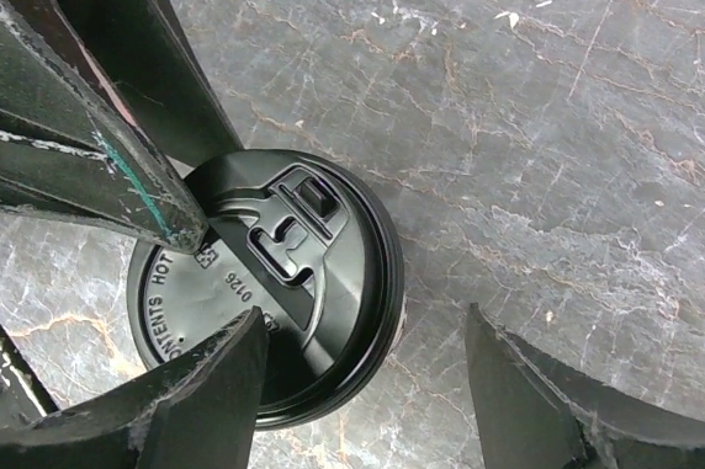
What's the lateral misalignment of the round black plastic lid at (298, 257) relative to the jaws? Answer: left: 2.0 cm
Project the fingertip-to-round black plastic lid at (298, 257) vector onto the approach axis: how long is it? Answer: around 1.8 cm
